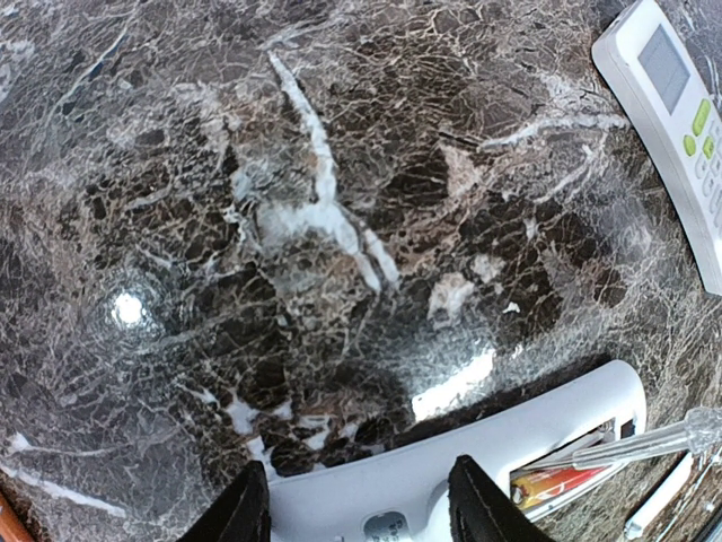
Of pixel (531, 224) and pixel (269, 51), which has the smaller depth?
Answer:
pixel (269, 51)
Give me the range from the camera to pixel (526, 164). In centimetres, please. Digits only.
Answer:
10.9
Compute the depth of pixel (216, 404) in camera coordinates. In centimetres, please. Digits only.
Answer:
9.7
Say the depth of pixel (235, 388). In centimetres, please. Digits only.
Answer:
9.7
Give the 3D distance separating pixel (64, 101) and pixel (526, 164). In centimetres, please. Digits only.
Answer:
13.7
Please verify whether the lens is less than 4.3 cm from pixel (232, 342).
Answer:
nope
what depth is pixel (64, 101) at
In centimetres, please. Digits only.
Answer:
7.9
